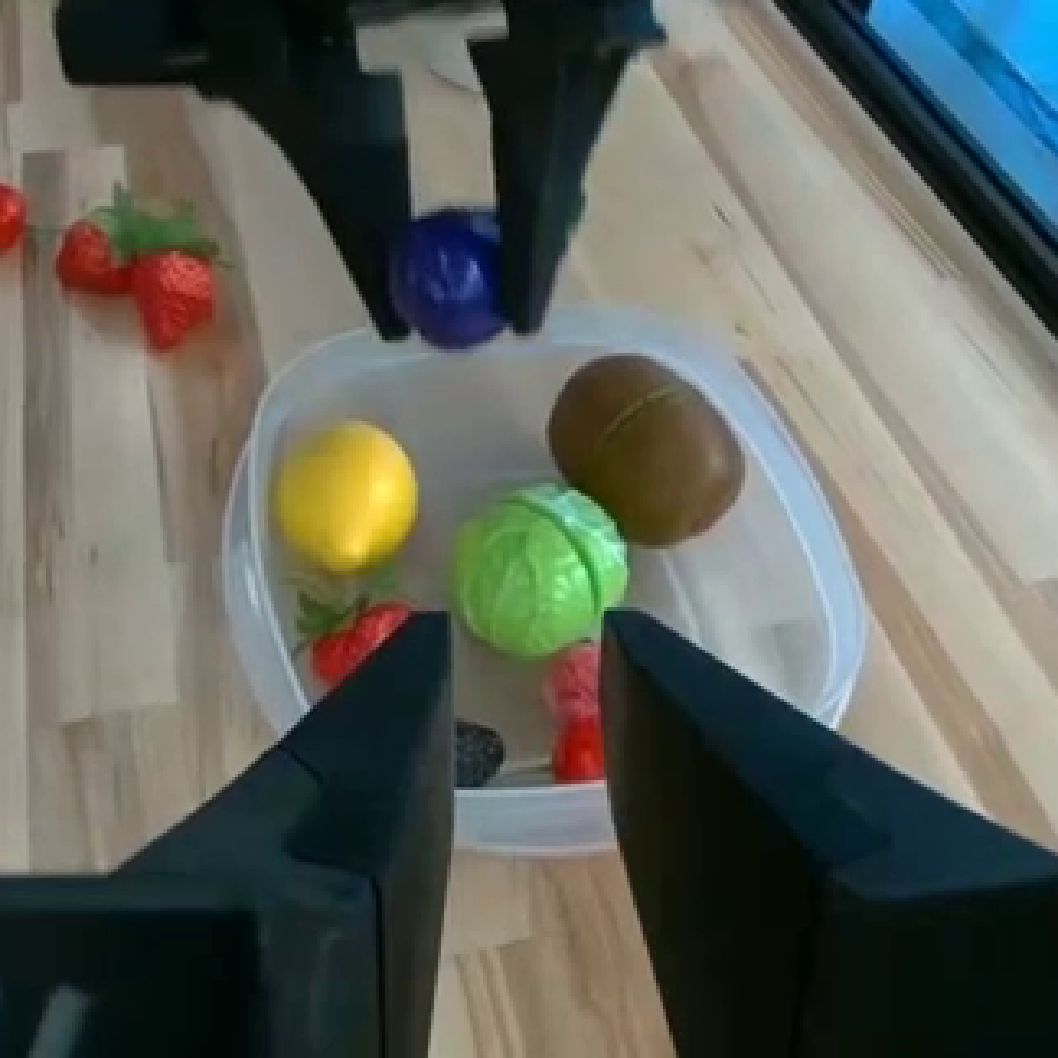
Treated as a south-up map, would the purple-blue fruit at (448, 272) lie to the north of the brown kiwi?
No.

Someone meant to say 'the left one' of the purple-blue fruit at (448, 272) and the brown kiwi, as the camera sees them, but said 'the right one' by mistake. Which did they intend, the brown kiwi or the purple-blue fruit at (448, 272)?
The purple-blue fruit.

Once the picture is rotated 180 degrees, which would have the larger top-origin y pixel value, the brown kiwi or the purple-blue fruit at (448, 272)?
The purple-blue fruit.

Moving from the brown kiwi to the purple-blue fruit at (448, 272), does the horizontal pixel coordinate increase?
No.

